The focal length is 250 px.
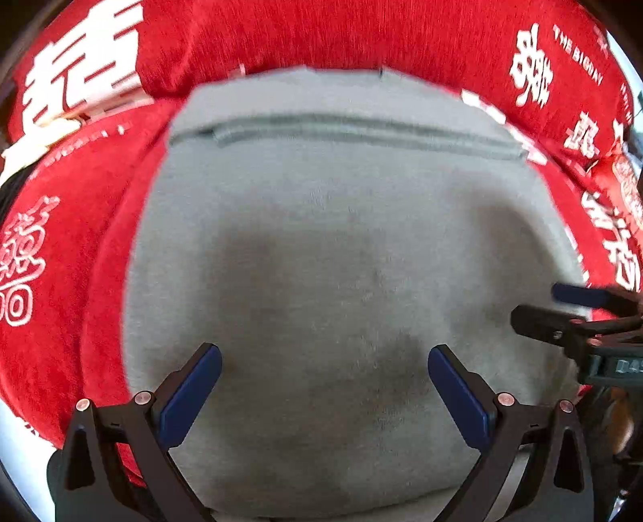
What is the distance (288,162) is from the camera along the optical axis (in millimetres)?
171

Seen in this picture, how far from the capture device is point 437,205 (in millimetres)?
165

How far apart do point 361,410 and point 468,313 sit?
0.280 ft

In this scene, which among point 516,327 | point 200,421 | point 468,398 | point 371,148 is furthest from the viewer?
point 371,148

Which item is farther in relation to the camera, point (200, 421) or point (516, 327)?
point (516, 327)

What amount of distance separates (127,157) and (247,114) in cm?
17.6

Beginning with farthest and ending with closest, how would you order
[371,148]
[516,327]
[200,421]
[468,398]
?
[371,148]
[516,327]
[200,421]
[468,398]

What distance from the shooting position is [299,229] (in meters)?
0.146

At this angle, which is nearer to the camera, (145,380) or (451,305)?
(145,380)

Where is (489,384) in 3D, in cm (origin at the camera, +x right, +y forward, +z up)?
(10.4, 11.4, -7.5)

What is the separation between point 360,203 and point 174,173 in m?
0.144

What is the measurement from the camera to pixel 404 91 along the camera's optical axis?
0.260 m

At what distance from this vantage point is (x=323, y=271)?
13.6 cm

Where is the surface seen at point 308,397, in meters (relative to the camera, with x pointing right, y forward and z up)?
(-0.006, 0.108, -0.066)

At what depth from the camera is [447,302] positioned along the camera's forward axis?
13.3 centimetres

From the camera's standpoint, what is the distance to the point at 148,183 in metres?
0.183

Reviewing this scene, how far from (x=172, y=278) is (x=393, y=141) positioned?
200 mm

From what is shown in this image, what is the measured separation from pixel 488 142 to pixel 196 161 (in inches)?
11.52

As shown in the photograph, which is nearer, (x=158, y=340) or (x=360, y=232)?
(x=158, y=340)

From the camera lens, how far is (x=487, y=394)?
0.204ft

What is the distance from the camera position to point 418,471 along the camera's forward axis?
9.3 centimetres

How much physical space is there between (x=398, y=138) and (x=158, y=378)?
0.251 metres

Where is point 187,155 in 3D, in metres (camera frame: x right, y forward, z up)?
(-0.111, 0.172, 0.089)
